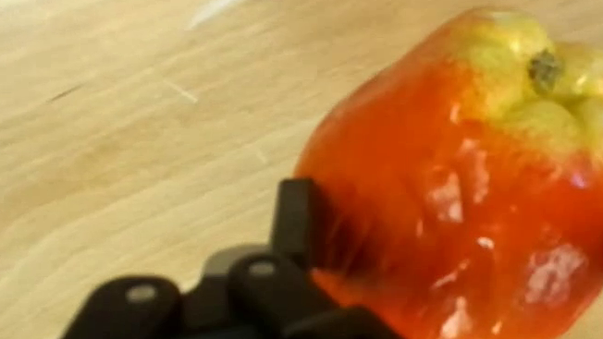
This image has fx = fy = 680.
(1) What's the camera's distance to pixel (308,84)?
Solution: 22.4 centimetres from the camera.
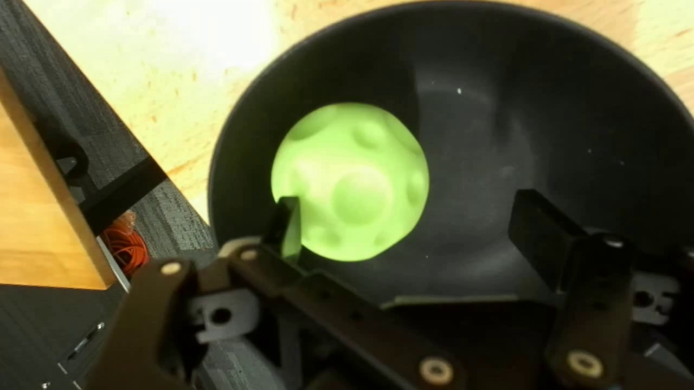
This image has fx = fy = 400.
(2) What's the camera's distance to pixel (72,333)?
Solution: 125.5 centimetres from the camera.
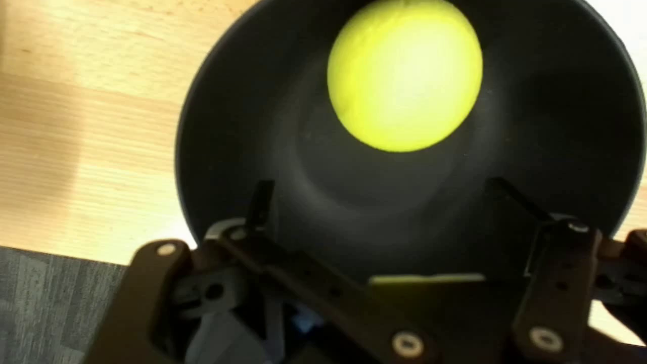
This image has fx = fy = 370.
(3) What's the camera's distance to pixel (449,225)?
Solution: 20.6 centimetres from the camera.
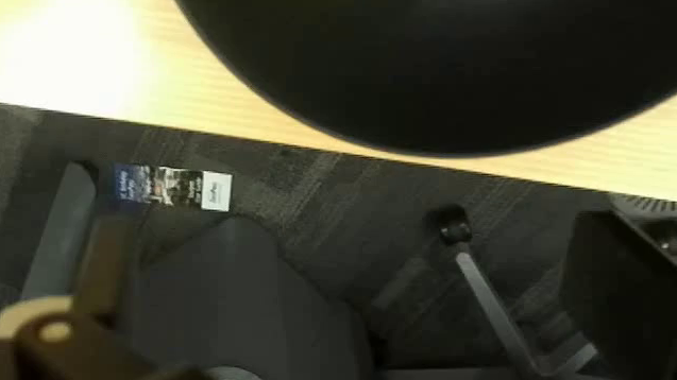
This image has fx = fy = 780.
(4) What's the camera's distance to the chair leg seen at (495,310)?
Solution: 147.2 centimetres from the camera.
